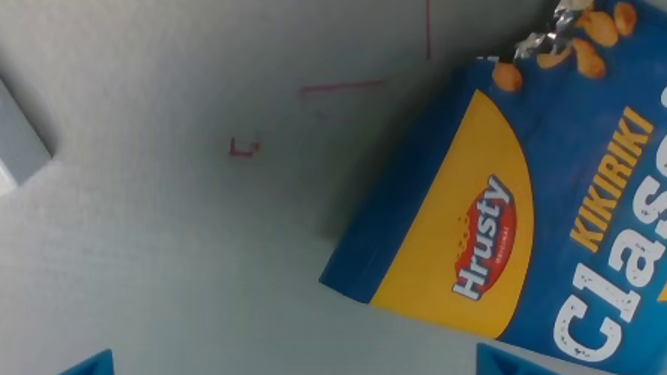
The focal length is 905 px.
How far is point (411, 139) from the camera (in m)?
0.346
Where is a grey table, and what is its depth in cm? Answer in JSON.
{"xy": [206, 310], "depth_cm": 38.9}
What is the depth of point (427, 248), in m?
0.347
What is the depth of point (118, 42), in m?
0.340
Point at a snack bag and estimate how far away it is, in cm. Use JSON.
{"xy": [582, 192], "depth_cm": 34.4}
